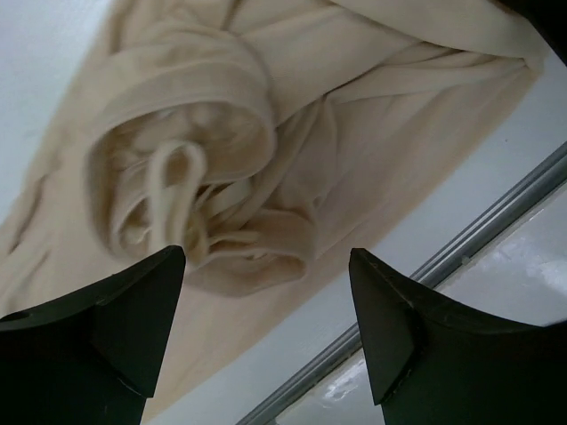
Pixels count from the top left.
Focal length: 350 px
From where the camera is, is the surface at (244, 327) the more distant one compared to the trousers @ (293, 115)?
yes

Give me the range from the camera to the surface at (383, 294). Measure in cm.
The distance between the lens and the surface at (383, 294) is 10.2 cm.

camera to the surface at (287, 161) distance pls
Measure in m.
From the lens, the surface at (287, 161) is about 0.241 m away.

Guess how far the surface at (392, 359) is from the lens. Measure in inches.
The surface at (392, 359) sits 3.7 in from the camera.

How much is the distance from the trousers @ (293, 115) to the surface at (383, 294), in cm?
distance from the trousers @ (293, 115) to the surface at (383, 294) is roughly 15.5 cm

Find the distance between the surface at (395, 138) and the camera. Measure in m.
Measured from the camera, the surface at (395, 138) is 0.253 m away.

